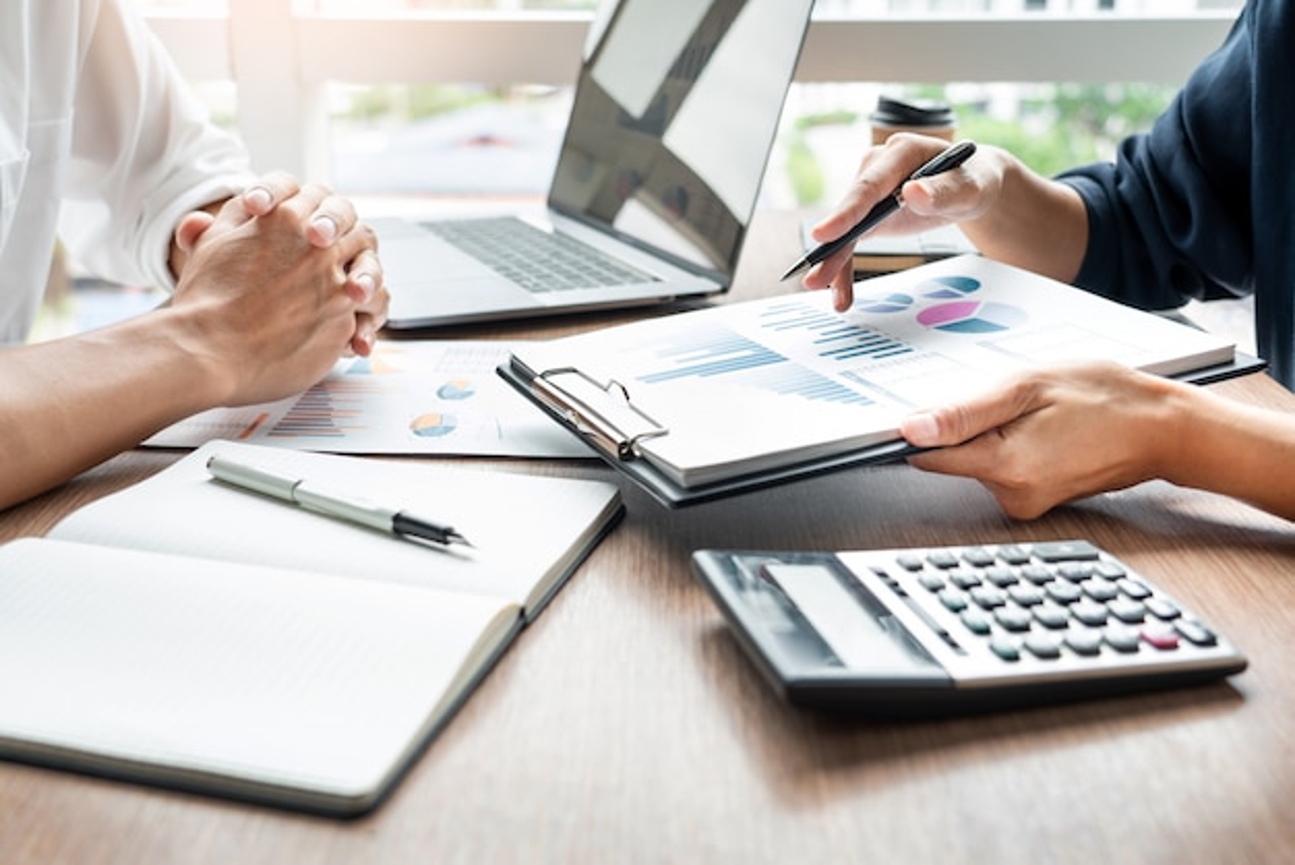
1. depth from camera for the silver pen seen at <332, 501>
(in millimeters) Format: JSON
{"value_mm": 720}
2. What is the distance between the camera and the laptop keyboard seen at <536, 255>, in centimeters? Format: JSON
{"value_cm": 107.9}
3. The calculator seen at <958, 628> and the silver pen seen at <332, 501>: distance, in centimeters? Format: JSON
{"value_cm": 23.2}
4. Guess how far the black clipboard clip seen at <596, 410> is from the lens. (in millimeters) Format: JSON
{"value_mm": 759}
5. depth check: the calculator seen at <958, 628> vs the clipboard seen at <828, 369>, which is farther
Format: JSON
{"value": "clipboard"}
